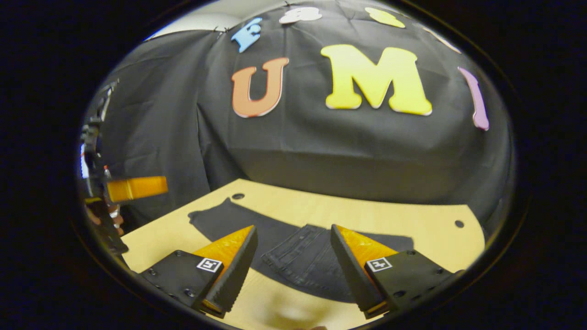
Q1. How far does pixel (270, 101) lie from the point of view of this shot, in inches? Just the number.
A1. 22.6

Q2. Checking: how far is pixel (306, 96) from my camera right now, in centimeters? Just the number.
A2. 51.1

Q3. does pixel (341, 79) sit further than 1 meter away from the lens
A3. No.

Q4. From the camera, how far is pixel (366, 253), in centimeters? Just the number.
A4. 7.8

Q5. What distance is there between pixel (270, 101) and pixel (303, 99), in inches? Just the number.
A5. 6.0

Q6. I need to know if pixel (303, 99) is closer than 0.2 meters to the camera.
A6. No.

